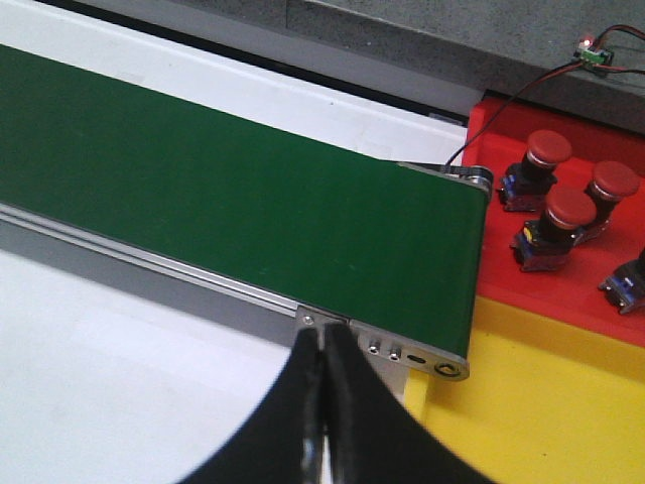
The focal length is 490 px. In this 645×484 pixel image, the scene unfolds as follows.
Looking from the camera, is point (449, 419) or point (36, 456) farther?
point (449, 419)

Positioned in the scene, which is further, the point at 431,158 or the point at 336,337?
the point at 431,158

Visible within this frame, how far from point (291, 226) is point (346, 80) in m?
0.274

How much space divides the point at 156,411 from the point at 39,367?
88 mm

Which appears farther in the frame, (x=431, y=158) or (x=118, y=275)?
(x=431, y=158)

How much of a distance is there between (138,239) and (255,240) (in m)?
0.077

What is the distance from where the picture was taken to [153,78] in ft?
1.773

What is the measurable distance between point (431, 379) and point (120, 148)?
0.930ft

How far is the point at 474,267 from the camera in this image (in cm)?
34.9

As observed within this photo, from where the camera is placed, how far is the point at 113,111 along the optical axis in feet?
1.321

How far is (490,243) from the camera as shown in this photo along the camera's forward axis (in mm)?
452

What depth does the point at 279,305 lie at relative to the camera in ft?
1.062

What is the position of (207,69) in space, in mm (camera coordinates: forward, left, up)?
(561, 126, 181)

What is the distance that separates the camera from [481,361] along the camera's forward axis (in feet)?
1.247

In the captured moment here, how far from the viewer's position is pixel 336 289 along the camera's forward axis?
0.326 m

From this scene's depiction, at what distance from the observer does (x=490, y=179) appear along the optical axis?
0.407 metres

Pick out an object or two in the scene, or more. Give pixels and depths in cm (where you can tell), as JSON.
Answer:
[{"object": "red tray", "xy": [494, 121]}, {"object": "green conveyor belt", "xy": [232, 183], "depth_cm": 37.2}]

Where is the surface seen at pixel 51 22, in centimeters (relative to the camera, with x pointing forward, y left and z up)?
(58.1, 31.0, 24.1)
